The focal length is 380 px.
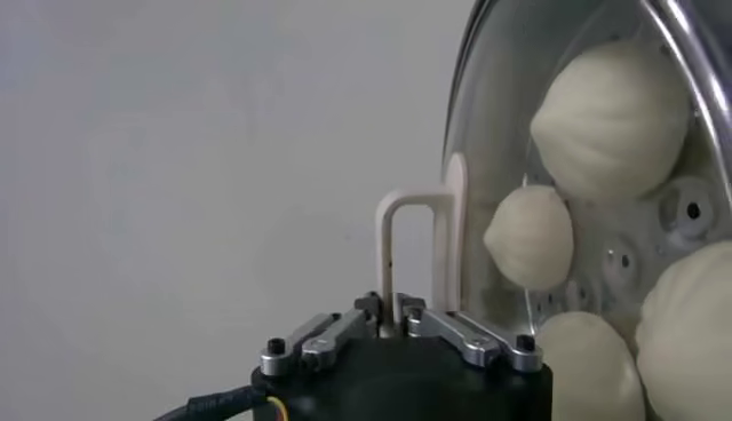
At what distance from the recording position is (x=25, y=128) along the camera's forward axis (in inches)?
20.94

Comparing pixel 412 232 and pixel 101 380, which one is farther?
pixel 101 380

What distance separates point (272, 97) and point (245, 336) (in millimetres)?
375

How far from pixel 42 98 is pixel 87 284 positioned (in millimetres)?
277

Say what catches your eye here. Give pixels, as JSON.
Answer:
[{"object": "steamed baozi", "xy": [612, 120]}]

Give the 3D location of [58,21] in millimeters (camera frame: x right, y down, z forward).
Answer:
(-412, -262, 503)

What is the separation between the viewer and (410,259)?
58.2cm

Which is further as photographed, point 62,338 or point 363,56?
point 62,338

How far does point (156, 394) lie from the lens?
629mm

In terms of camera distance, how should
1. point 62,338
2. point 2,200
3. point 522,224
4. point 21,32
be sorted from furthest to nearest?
point 62,338 → point 2,200 → point 21,32 → point 522,224

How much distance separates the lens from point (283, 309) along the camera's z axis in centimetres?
59.8

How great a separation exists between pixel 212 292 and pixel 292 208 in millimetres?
188

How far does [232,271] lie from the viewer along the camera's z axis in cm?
58.3

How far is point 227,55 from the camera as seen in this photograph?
1.688ft

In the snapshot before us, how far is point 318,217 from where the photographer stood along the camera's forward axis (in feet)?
1.860

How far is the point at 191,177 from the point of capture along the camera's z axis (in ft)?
1.811

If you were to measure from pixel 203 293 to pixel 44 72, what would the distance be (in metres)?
0.378

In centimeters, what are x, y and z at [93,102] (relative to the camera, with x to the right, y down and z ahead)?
(-38.5, -16.1, 52.7)
